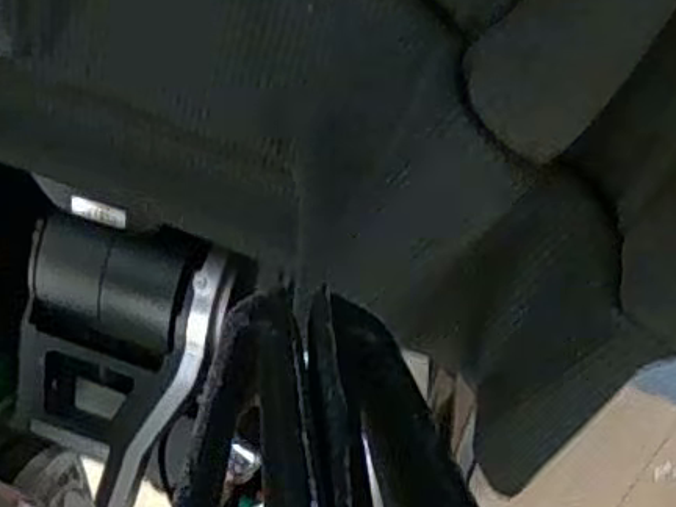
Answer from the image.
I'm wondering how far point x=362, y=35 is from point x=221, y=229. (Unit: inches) Approx. 3 in
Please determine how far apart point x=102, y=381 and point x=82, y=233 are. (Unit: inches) Approx. 5 in
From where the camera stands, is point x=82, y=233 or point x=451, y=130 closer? Point x=451, y=130
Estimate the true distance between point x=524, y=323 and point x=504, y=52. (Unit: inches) Approx. 3 in
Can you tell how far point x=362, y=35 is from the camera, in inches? Approx. 9 in
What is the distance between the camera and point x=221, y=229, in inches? Approx. 11 in
